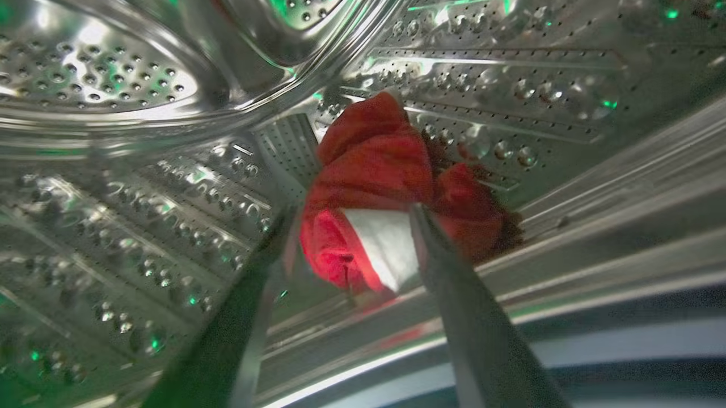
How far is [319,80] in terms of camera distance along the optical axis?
33.4 cm
